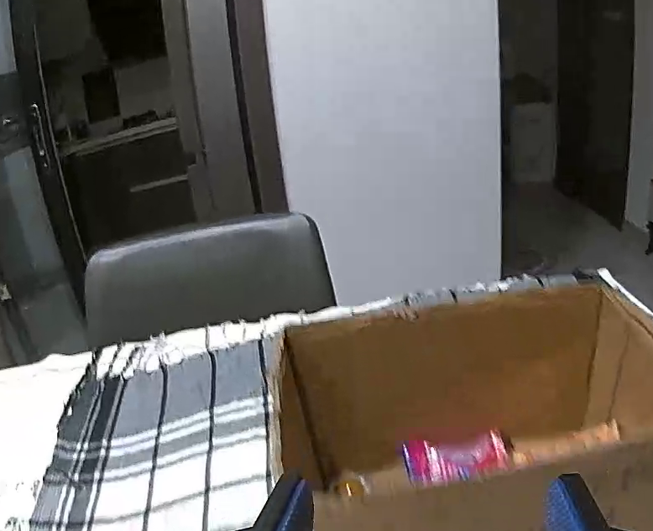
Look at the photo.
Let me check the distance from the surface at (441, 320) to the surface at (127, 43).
The surface at (441, 320) and the surface at (127, 43) are 3.59 m apart.
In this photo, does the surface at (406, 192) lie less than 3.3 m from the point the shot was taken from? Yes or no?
yes
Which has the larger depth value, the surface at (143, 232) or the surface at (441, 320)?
As for the surface at (143, 232) and the surface at (441, 320), the farther away is the surface at (143, 232).
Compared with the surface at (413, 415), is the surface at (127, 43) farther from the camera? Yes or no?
yes
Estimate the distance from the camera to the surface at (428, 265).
From the lens, the surface at (428, 265) is about 1.50 m away.
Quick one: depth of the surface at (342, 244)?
The distance from the camera to the surface at (342, 244) is 1.46 m.
